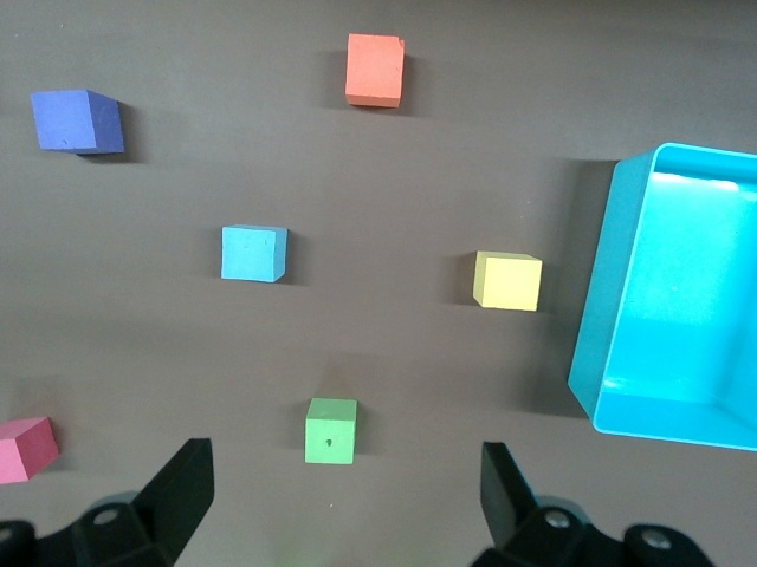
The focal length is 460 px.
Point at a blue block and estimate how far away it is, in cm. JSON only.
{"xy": [77, 121], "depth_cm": 49.6}
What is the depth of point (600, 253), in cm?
56.8
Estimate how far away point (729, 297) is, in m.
0.59
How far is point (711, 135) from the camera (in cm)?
55.2
